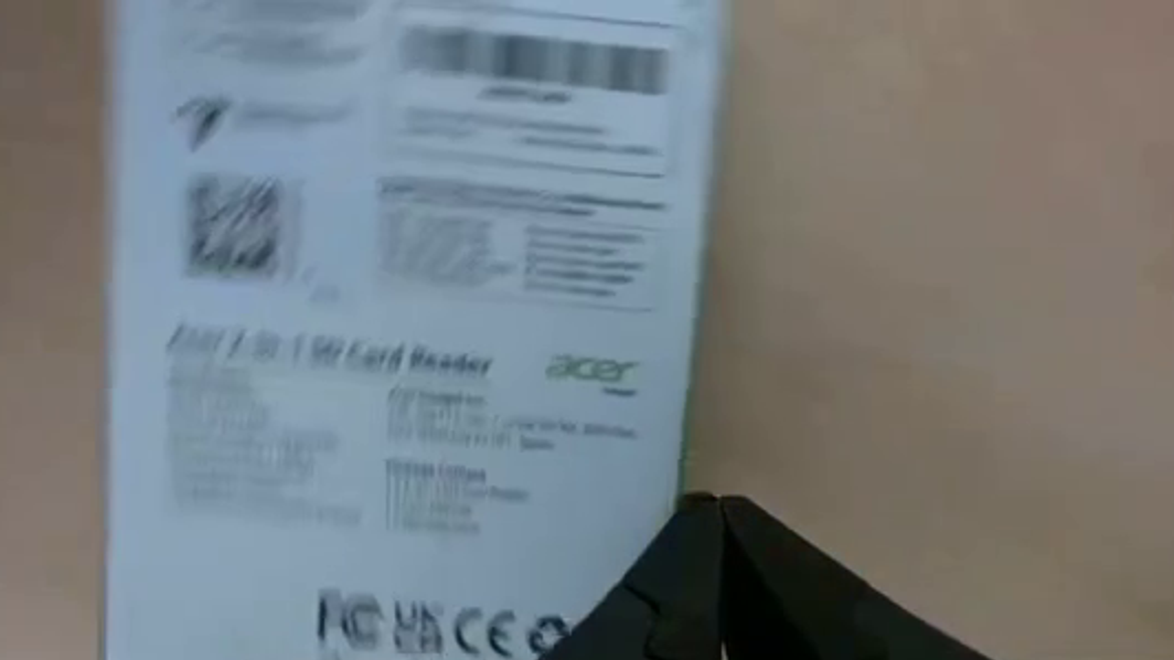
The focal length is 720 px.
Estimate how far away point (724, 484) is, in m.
0.119
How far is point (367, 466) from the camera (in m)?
0.100
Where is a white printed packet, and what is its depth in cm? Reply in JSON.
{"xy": [409, 173], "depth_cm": 9.5}
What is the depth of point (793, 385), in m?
0.116
